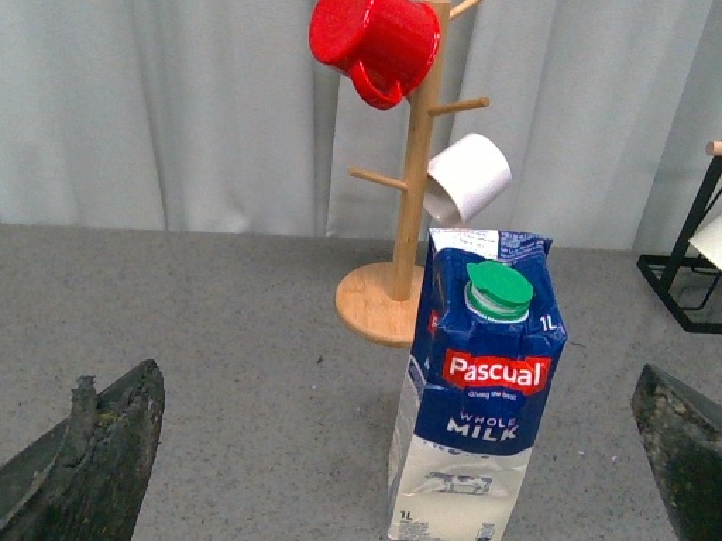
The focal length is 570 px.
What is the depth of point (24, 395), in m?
0.461
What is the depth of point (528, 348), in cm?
26.9
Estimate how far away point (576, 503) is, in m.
0.404
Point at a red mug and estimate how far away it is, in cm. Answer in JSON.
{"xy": [375, 34], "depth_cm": 37.9}
